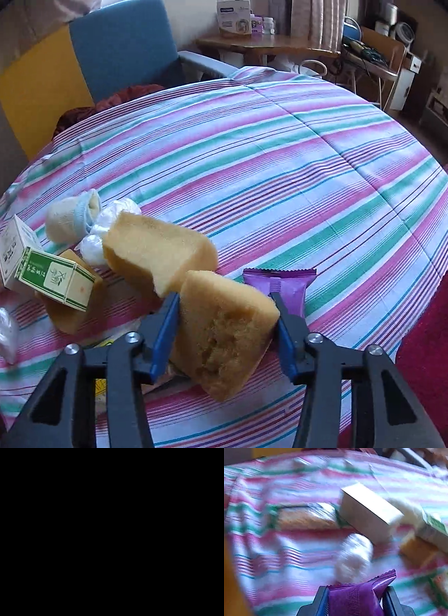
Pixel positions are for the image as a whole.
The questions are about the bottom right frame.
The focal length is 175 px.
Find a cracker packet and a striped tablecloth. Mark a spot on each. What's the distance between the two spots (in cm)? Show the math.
Cracker packet: pixel (305, 519), depth ≈ 25.8 cm
Striped tablecloth: pixel (308, 573), depth ≈ 22.0 cm
Difference in the image plane ≈ 7.7 cm
Depth difference = 25.8 - 22.0 = 3.8 cm
Distance = sqrt(difference in the image plane^2 + depth difference^2) = sqrt(7.7^2 + 3.8^2) = 8.6 cm
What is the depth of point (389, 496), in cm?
40.8
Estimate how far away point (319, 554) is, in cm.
24.7
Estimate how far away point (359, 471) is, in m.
0.434
